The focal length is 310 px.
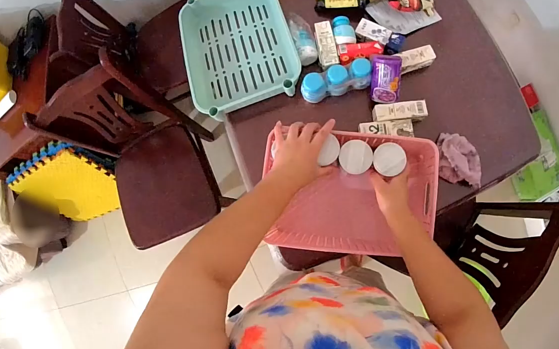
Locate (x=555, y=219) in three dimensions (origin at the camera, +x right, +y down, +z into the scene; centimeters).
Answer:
(62.9, 12.5, 49.2)

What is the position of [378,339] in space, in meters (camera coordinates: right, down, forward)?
(0.096, 0.176, 0.276)

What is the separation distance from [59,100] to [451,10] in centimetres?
117.4

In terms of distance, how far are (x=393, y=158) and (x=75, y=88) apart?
84.7 cm

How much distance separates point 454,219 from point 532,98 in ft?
2.59

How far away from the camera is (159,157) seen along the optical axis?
3.575 ft

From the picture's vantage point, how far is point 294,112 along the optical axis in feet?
2.48

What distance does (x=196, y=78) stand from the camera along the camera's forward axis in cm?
72.6

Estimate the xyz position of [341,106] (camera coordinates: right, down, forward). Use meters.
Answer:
(0.150, -0.168, 0.735)

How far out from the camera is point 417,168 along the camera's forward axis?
0.65 meters

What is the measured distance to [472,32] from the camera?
0.67m

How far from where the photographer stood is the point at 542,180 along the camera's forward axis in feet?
3.39

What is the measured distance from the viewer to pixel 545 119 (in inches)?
40.77

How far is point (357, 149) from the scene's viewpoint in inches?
22.68

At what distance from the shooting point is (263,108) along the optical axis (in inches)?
29.81
